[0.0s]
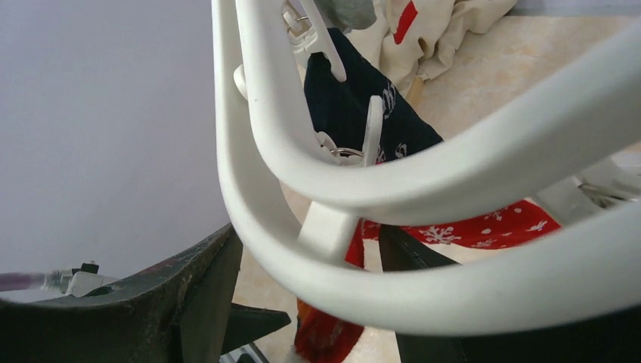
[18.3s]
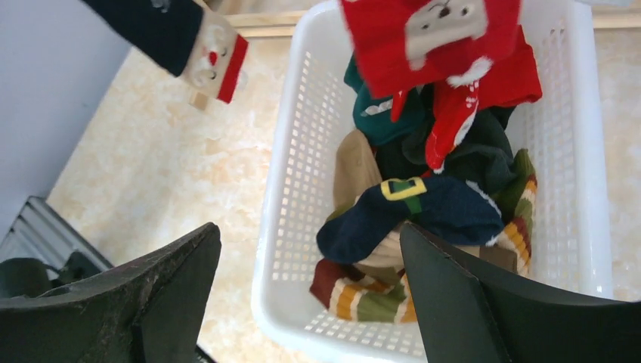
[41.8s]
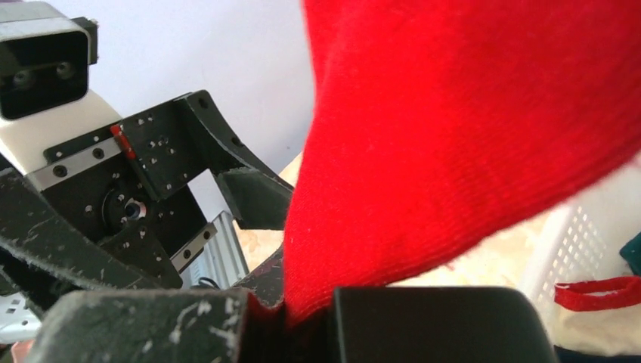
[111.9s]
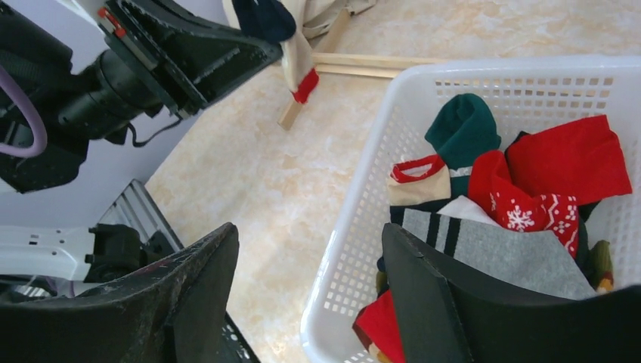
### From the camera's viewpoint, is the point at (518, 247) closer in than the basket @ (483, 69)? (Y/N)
Y

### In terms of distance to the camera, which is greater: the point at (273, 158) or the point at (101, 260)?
the point at (273, 158)

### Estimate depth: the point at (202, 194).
25.3 inches

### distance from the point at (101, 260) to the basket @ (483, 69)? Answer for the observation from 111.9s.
21.4 inches

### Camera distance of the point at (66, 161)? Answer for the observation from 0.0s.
19.1 inches

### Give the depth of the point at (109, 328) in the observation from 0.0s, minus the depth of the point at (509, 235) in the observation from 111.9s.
-8.5 inches

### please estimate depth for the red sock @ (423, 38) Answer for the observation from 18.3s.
5.9 inches

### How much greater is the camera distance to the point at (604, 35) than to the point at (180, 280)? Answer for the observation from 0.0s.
14.2 inches

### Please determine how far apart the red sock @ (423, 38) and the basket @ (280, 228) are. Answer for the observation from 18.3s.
8.7 inches

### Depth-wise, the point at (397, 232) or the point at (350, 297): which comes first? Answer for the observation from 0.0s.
the point at (350, 297)

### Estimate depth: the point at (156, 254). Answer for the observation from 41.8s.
7.1 inches

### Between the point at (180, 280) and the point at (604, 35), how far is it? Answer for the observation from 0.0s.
23.7 inches

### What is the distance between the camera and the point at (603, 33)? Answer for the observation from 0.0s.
17.5 inches

